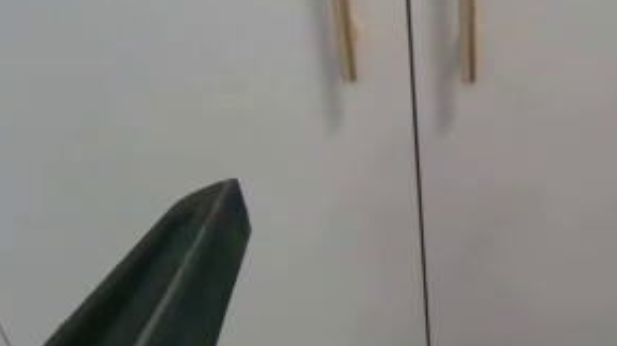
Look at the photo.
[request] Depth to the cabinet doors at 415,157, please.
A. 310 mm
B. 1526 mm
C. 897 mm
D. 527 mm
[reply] D. 527 mm
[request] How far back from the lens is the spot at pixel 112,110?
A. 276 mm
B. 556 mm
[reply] B. 556 mm
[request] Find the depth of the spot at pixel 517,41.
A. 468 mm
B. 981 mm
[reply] A. 468 mm
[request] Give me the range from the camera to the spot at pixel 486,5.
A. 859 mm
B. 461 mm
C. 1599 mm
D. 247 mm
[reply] B. 461 mm
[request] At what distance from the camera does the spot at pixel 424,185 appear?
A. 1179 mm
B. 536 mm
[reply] B. 536 mm
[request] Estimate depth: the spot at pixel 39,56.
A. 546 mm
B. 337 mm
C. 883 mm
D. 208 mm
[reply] A. 546 mm
